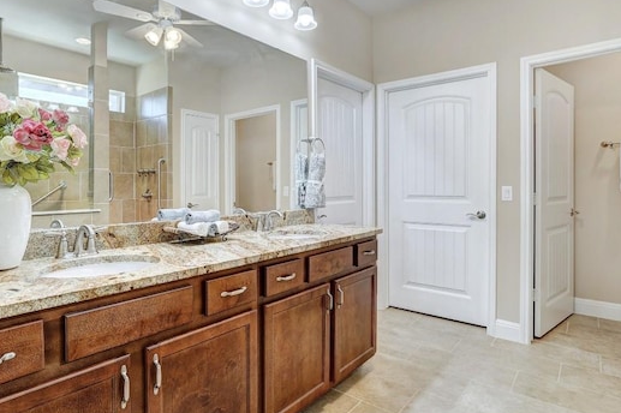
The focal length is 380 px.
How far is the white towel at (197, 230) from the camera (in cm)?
171.8
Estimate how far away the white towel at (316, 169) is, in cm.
260.9
